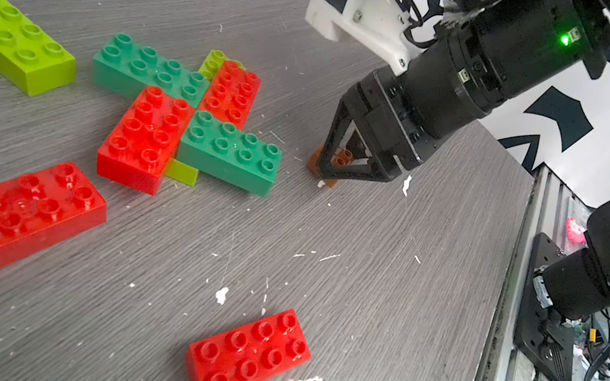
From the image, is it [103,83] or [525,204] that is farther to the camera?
[525,204]

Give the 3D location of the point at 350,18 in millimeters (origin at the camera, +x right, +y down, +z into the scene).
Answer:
(34, -112, 258)

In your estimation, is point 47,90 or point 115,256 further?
point 47,90

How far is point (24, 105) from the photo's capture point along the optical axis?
258mm

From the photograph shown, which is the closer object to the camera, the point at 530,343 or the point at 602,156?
the point at 530,343

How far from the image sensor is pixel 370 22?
25.4cm

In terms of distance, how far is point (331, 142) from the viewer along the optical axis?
280mm

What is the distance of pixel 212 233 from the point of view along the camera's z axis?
25.8 centimetres

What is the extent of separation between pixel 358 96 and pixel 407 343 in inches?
7.26

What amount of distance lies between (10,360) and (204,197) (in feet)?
0.433

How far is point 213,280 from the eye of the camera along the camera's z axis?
9.37 inches

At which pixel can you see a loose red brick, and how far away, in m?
[248, 355], 0.199 m

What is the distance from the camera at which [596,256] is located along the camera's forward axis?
31.2 cm

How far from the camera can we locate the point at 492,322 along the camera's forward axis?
1.078 feet

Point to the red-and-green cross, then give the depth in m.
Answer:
(182, 118), 0.257 m

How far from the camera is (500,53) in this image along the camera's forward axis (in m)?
0.201

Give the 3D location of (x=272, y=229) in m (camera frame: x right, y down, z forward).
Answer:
(-0.023, 0.030, 0.281)

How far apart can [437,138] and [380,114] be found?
50 mm

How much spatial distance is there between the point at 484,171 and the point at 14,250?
0.515 metres
